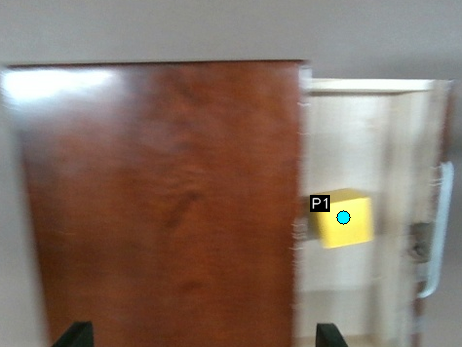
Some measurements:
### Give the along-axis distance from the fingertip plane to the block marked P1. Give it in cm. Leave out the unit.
23.8

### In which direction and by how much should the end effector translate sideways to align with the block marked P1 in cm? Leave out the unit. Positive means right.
+13.2

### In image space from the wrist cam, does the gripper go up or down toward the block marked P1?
up

